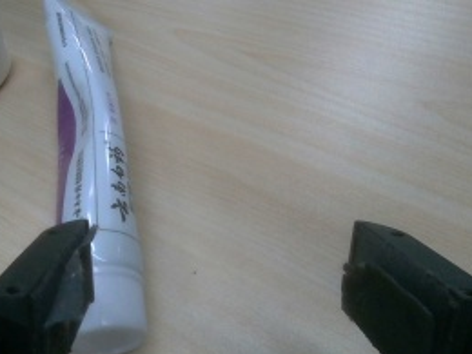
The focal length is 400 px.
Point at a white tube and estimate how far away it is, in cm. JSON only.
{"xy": [93, 182], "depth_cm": 13.5}
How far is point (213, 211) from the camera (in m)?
0.163
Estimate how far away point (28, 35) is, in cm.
25.4
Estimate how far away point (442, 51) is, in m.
0.210
